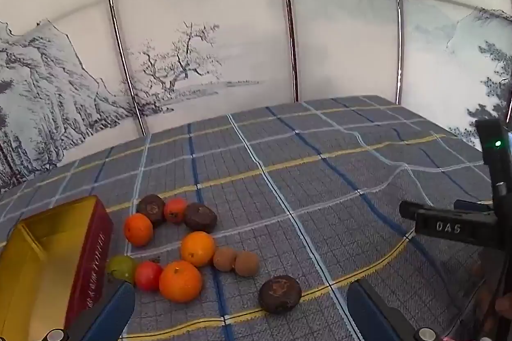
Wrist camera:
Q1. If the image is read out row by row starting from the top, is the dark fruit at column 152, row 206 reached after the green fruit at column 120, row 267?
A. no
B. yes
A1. A

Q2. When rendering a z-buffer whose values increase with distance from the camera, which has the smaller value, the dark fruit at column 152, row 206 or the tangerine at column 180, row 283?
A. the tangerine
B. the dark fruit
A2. A

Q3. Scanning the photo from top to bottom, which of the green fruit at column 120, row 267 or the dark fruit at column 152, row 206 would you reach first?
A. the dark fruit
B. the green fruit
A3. A

